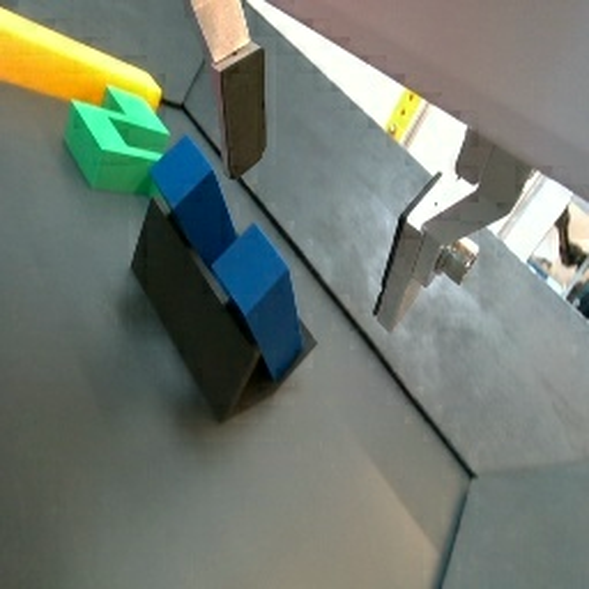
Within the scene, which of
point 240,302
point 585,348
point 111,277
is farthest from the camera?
point 585,348

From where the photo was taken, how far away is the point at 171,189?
0.21m

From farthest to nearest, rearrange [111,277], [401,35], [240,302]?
[111,277] → [240,302] → [401,35]

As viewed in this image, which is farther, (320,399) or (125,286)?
(320,399)

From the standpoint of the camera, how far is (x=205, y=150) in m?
0.51

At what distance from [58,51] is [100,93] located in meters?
0.05

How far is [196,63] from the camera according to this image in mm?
573

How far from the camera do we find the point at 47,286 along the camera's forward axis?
0.719 feet

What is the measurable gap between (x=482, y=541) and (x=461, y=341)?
0.581 feet

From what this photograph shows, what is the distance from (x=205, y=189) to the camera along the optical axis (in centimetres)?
22.0

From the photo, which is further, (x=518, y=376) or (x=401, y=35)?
(x=518, y=376)

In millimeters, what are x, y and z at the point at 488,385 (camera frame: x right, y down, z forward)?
(219, 72, 389)

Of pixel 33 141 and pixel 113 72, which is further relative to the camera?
pixel 113 72

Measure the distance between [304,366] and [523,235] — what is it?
0.39 metres

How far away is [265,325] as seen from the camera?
0.20 m

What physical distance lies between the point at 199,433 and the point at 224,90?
147 mm

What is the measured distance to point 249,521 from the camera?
19.9 cm

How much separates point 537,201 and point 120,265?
533mm

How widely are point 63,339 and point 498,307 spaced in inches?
16.96

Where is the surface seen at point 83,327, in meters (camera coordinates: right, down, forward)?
(-0.123, 0.014, 0.216)

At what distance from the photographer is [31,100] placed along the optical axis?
0.34 metres

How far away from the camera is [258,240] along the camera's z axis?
195 millimetres

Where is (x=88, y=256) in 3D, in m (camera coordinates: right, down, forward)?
(-0.142, -0.022, 0.255)
